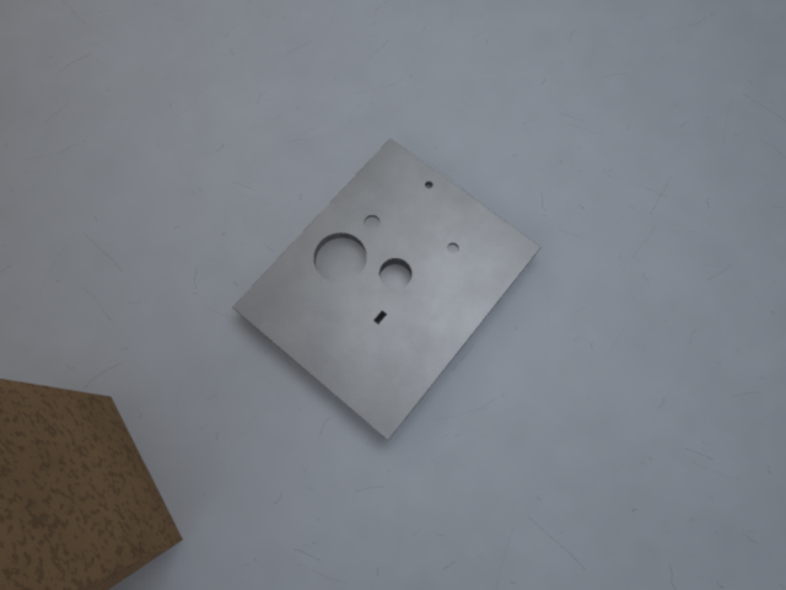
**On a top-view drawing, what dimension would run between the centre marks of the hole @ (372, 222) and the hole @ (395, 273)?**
45 millimetres.

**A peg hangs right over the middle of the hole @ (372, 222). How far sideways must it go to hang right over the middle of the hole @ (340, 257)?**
37 millimetres.

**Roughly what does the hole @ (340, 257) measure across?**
40 millimetres.

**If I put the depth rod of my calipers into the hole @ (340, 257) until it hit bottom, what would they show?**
11 millimetres.

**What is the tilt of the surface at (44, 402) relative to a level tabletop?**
90 deg.

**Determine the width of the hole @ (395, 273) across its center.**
24 millimetres.

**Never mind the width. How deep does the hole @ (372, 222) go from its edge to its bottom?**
4 millimetres.

